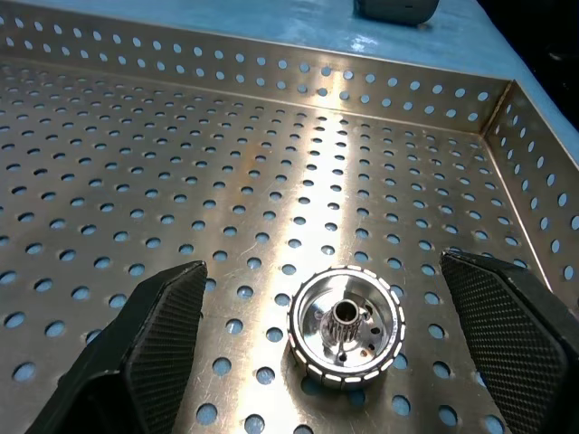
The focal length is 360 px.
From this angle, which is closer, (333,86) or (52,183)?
(52,183)

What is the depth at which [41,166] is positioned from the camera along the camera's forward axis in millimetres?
189

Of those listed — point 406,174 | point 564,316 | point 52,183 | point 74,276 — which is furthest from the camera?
point 406,174

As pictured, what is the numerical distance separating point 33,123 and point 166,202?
4.57 inches

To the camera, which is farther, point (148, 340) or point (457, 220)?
point (457, 220)

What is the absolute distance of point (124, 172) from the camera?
0.192 meters

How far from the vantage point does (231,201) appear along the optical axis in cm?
18.3

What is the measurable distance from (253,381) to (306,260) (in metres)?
0.058

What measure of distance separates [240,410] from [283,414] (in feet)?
0.046

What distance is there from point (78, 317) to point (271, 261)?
78mm

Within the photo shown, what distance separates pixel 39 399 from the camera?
11.0 cm

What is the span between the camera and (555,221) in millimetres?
169

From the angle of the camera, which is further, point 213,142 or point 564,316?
point 213,142

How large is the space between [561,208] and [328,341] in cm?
13.5

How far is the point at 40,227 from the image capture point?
159mm

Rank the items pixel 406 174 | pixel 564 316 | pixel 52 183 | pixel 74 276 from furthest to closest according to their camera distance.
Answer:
pixel 406 174, pixel 52 183, pixel 74 276, pixel 564 316

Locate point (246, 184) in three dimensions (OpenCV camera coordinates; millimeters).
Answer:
(-24, -19, 194)

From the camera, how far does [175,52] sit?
24.4cm

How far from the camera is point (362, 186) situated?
8.03 inches

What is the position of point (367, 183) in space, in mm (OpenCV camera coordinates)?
(45, -21, 206)

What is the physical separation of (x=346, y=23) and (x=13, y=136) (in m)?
0.352

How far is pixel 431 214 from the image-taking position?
192 mm

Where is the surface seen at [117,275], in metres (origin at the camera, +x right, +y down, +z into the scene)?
(-0.071, 0.022, 0.145)
